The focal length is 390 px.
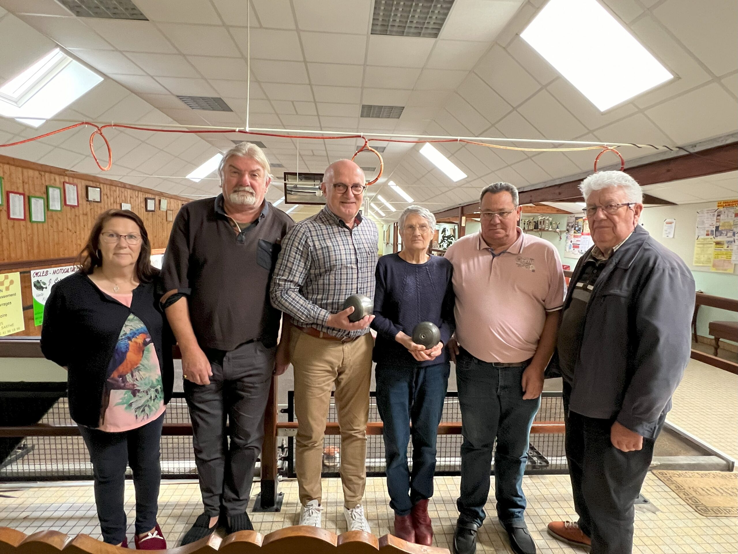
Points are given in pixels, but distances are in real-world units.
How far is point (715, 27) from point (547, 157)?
307 centimetres

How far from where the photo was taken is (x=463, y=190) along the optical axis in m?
9.42

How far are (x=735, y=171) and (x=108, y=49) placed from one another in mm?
7140

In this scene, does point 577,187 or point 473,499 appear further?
point 577,187

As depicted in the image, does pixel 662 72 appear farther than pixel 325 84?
No

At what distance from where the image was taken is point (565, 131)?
15.5ft

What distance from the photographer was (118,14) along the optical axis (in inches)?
155

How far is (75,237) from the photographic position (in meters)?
6.86

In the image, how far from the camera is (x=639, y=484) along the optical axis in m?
1.41

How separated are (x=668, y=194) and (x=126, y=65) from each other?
7.75 meters

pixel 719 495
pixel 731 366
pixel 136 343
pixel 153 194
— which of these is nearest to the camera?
pixel 136 343

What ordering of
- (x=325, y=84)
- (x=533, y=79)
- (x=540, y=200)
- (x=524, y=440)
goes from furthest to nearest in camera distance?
(x=540, y=200), (x=325, y=84), (x=533, y=79), (x=524, y=440)

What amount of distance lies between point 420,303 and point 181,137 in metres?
7.69

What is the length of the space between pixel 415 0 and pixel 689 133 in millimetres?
2787

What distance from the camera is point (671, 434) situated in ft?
9.82

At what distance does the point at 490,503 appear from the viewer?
2059 mm

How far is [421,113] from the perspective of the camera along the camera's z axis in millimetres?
6406

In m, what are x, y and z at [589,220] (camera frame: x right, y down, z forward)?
(0.86, -0.22, 1.55)

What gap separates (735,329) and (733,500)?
14.0ft

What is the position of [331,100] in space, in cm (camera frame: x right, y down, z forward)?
(-56, -263, 589)

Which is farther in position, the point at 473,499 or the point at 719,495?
the point at 719,495

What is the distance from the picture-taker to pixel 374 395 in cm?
220

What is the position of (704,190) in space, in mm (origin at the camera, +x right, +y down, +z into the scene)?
(4552, -1181, 5355)
